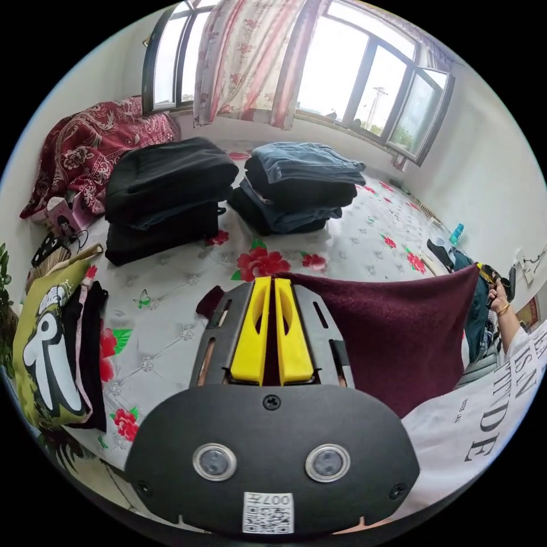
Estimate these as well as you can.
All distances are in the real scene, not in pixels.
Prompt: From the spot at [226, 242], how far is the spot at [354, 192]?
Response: 41.8 cm.

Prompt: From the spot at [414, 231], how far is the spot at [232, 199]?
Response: 106.5 cm.

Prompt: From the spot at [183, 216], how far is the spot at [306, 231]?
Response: 36.9 cm.

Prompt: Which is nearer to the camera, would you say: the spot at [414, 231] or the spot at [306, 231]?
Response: The spot at [306, 231].

